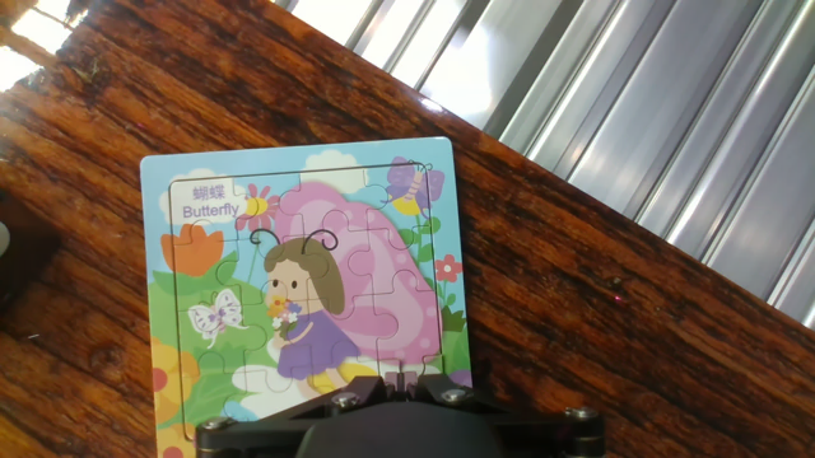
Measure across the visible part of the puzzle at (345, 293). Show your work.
Actual size ≈ 14.7 cm
Endpoints: (151, 306), (462, 286)
Size in the image = sqrt((462 - 151)^2 + (306 - 286)^2) = 312 px
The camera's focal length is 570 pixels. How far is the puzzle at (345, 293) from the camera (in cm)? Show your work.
Depth = focal length * actual size / size in the image = 570 * 14.7 / 312 = 26.9 cm
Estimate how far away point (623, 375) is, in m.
0.281
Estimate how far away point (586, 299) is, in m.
0.282
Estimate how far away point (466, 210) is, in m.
0.283
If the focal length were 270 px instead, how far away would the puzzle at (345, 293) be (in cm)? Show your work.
Depth = focal length * actual size / size in the image = 270 * 14.7 / 312 = 12.7 cm
